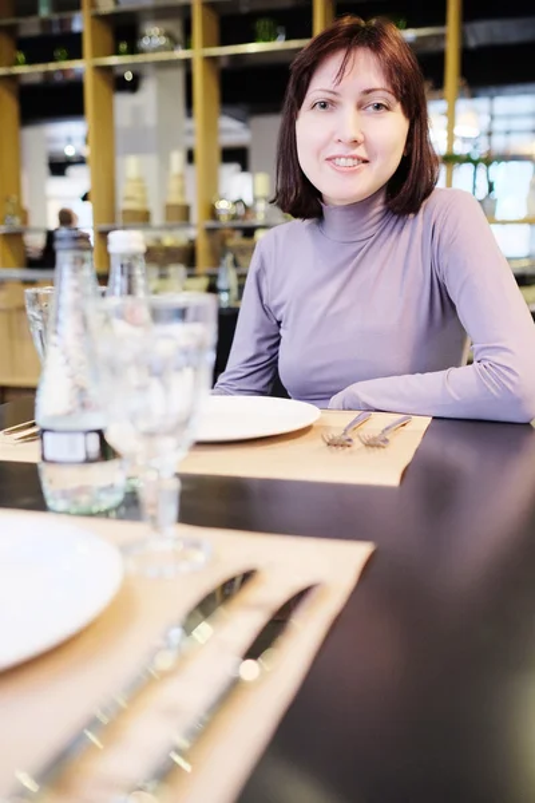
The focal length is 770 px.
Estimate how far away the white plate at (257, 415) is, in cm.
96.3
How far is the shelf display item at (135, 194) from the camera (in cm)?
439.1
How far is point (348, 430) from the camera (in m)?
0.893
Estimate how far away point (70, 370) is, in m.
0.668
